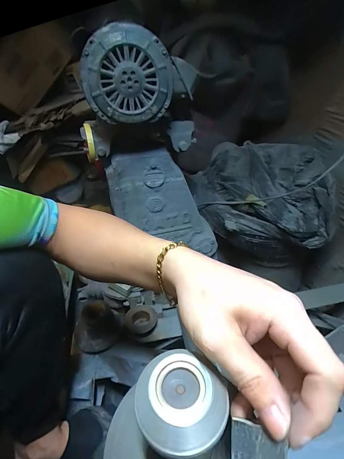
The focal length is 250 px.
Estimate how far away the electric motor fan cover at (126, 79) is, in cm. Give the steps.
Edge pixels: (126, 22), (126, 123)
True span: about 18.9 cm
Span in pixels = 123 - 22 = 101 px
Depth = focal length * true span / span in pixels = 250 * 18.9 / 101 = 46.8 cm
